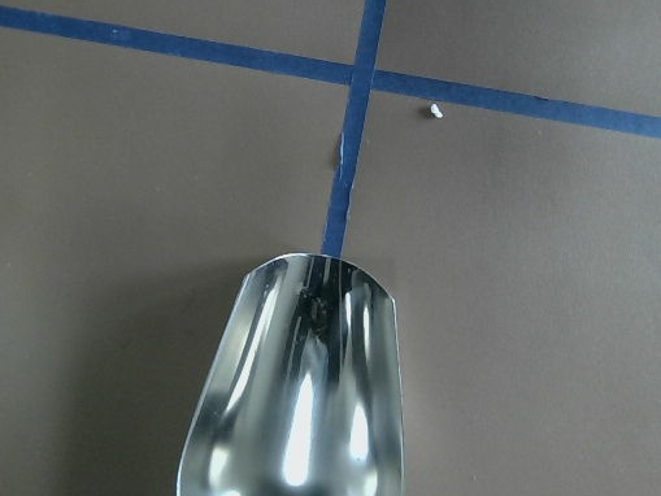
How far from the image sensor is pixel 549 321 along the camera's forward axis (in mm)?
300

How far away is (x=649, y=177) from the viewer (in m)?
0.296

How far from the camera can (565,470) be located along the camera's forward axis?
305 mm

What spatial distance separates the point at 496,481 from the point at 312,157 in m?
0.185

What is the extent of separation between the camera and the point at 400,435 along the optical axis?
283 mm

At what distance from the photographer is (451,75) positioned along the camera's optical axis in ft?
0.958

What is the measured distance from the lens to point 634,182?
29.6 cm

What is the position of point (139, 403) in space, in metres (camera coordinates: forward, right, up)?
(0.302, -0.095, -0.077)

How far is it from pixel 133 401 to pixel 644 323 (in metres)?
0.257

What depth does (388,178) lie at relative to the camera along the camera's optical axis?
295 mm

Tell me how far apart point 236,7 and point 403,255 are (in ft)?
0.482

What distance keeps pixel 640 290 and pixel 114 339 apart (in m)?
0.262

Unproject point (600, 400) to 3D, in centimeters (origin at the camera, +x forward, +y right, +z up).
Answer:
(30.3, 13.4, -7.6)

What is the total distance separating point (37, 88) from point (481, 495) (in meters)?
0.299

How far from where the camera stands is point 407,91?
0.292 metres

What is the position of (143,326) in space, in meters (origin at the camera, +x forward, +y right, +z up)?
(0.299, -0.093, -0.039)

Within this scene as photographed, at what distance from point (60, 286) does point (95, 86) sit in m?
0.101

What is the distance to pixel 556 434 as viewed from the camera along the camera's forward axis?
0.304m
